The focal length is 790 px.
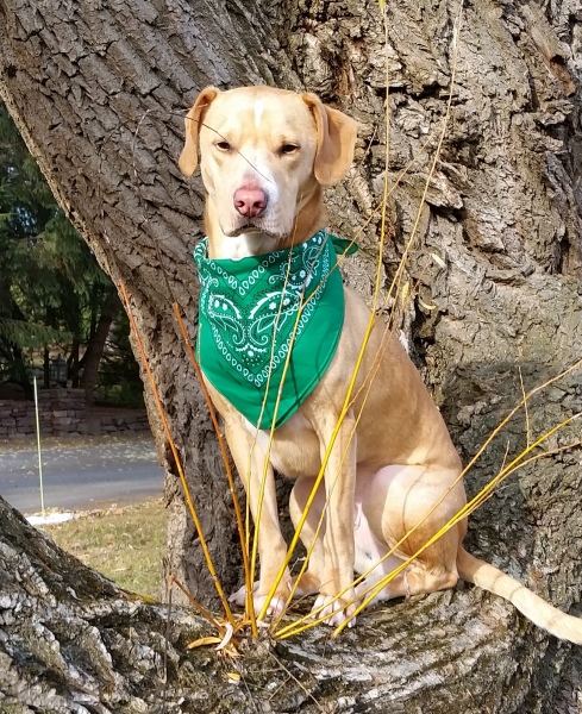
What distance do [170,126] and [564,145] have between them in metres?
1.75

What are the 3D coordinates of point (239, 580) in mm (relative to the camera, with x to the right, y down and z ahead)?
(-218, 952, 3375)

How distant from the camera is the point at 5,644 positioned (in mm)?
1372

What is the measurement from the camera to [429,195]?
3.31 metres

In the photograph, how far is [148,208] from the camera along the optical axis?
3137 millimetres

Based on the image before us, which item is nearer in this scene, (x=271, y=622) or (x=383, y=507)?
(x=271, y=622)

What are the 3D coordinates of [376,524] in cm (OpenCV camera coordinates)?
(29, 57, 271)

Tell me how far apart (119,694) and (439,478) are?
1479 millimetres

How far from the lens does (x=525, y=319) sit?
3246 millimetres

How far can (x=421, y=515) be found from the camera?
8.57 ft

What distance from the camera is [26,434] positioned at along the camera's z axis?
17578 millimetres

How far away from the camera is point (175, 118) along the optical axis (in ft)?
10.2

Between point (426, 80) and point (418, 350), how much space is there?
1132mm

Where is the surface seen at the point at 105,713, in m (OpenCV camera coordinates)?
(-0.33, 0.63, 1.40)

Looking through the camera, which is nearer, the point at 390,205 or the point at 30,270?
the point at 390,205

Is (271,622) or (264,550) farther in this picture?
(264,550)

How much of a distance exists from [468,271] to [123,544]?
210 inches

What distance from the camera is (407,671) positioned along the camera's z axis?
1.91 metres

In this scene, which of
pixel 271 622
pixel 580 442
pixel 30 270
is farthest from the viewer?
pixel 30 270

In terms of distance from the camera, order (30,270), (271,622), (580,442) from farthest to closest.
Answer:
(30,270) > (580,442) > (271,622)

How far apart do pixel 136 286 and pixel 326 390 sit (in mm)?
1230

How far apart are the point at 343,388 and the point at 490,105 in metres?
1.65

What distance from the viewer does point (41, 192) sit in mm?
16969
